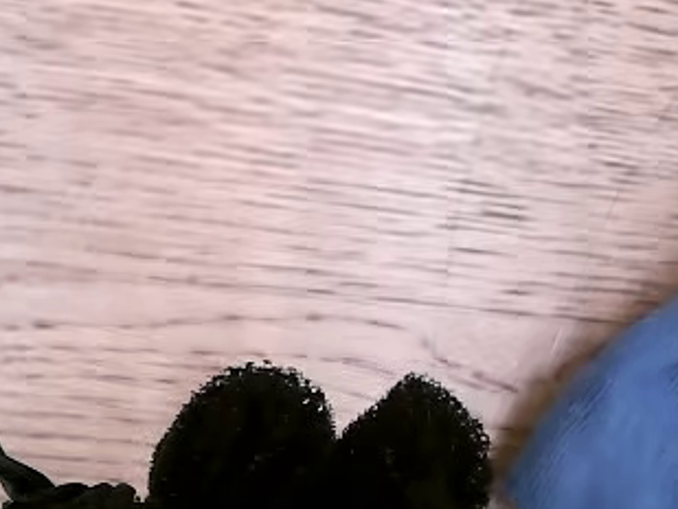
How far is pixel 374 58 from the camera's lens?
153 millimetres

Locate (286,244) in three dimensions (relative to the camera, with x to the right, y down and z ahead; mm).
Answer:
(-10, -2, 144)

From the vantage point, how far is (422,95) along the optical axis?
154 millimetres

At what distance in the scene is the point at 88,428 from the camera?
0.438 feet

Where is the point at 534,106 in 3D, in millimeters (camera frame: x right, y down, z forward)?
(41, -31, 159)

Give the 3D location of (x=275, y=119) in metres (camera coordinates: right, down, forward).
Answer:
(-0.013, -0.027, 0.146)

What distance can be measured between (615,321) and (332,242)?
59 millimetres

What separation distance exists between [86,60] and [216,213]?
0.127 feet

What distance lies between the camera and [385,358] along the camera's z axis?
146mm

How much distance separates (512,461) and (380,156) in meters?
0.061

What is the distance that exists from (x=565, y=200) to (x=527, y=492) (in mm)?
56

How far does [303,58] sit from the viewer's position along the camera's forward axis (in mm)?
149

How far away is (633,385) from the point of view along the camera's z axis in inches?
5.81

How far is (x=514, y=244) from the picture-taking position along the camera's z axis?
6.07 inches

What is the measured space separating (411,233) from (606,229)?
1.65 inches

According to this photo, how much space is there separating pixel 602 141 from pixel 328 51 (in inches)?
2.43

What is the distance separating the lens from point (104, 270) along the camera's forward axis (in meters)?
0.137

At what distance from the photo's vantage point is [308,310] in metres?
0.144
